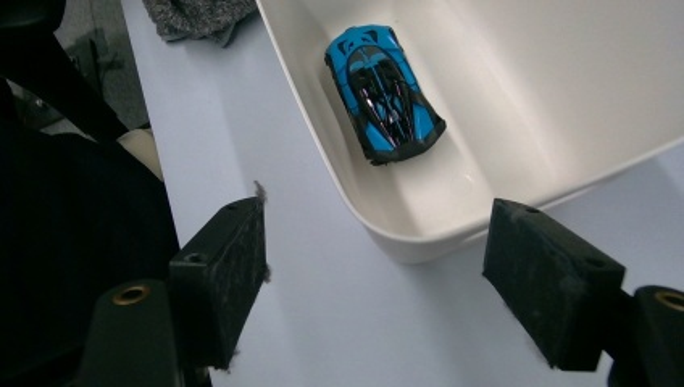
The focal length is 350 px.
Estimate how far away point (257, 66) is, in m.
0.366
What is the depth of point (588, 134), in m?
0.266
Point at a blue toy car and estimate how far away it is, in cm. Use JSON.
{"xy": [384, 91], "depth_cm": 29.0}
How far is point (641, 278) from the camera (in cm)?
25.5
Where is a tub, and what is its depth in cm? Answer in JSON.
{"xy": [428, 192], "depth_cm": 29.9}
